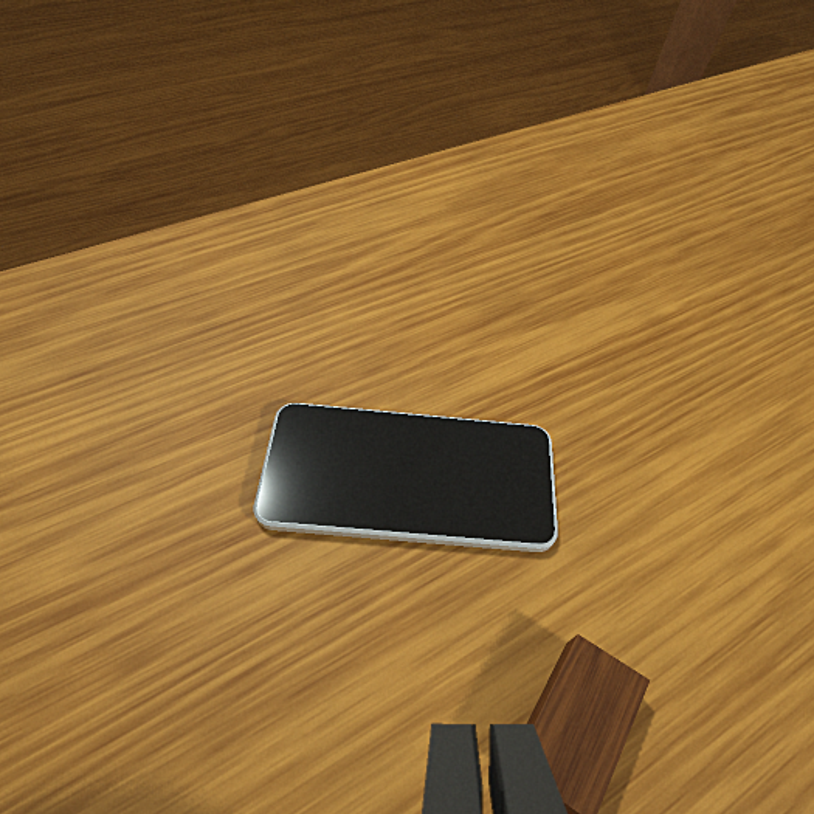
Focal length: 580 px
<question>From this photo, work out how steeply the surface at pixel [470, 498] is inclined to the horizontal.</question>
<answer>0°</answer>
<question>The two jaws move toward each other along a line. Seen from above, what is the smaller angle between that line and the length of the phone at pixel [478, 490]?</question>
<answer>3°</answer>
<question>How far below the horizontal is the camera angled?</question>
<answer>55°</answer>
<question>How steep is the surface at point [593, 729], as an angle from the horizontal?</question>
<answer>0°</answer>
